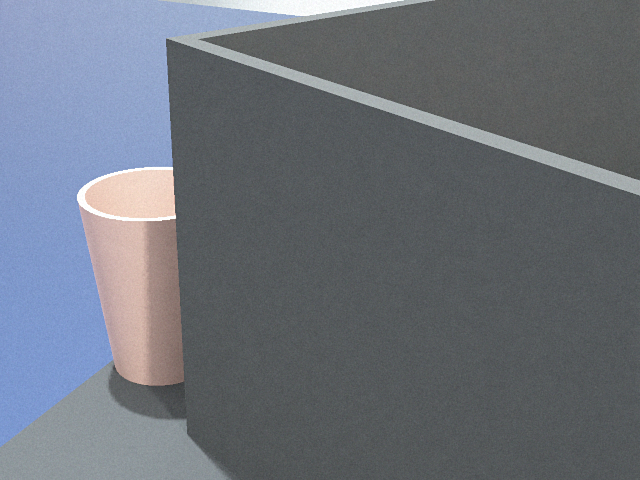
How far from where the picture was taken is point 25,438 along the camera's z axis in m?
0.415

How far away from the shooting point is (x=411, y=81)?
1.398 feet

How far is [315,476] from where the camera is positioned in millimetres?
348

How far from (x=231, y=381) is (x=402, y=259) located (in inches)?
4.81

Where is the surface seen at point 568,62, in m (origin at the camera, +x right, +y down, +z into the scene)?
(0.126, -0.090, 0.497)

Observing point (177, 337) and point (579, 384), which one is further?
point (177, 337)

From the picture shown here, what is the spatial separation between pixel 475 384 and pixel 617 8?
309mm

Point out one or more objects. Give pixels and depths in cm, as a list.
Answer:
- cup (137, 270): 42.1 cm

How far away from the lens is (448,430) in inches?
11.22

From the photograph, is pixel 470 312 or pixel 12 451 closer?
pixel 470 312

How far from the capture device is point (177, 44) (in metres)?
0.343

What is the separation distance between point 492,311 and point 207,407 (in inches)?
6.83

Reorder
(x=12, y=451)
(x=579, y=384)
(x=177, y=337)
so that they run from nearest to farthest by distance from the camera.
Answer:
(x=579, y=384) < (x=12, y=451) < (x=177, y=337)

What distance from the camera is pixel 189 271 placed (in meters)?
0.379

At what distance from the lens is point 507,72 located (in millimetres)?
468

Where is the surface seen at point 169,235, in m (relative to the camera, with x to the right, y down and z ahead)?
(-0.064, -0.002, 0.414)

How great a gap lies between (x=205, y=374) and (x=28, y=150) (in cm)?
319.7

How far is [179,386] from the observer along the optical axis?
0.453 meters
